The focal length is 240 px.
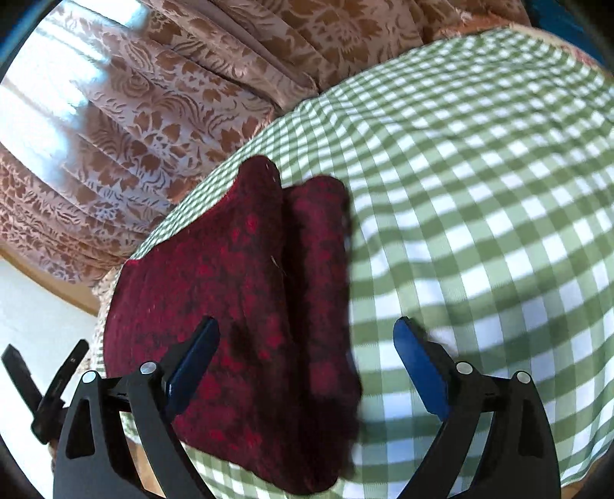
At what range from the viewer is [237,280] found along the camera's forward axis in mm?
134

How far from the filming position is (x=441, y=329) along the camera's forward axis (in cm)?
10.4

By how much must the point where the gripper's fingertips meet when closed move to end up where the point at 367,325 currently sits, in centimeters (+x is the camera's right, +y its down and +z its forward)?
(3.3, 0.3, 0.2)

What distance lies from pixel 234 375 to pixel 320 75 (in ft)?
1.48

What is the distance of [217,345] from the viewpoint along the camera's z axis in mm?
111

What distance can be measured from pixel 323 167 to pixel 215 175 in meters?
0.29

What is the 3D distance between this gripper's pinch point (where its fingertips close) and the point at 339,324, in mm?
17

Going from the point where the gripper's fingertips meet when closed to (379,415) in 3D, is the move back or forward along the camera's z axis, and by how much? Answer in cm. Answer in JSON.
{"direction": "back", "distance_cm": 2.6}

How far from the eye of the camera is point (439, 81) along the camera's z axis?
0.663 feet

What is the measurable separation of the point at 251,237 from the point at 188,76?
40.4cm

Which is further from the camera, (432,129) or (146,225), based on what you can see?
(146,225)

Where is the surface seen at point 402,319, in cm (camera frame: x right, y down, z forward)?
(4.6, 3.0, 10.6)

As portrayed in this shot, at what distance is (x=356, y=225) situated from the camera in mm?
177

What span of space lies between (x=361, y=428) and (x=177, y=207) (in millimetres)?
590

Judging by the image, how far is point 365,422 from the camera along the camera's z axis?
0.10 meters

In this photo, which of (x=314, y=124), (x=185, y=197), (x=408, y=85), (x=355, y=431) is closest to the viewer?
(x=355, y=431)

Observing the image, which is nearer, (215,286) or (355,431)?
(355,431)

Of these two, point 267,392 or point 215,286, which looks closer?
point 267,392

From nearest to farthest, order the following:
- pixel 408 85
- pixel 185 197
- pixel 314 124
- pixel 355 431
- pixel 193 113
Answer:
1. pixel 355 431
2. pixel 408 85
3. pixel 314 124
4. pixel 193 113
5. pixel 185 197

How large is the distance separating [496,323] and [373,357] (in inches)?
2.77

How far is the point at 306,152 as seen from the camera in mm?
280

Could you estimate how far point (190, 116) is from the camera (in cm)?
39.9

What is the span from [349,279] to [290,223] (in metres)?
0.06

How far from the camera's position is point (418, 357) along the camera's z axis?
0.08 metres

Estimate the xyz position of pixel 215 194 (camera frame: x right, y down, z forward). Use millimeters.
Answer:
(-160, -110, 381)

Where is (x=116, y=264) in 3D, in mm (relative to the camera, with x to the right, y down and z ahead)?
(-774, 26, 734)

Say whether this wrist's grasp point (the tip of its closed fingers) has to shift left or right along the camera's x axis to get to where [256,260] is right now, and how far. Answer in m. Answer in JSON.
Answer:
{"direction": "left", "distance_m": 0.029}
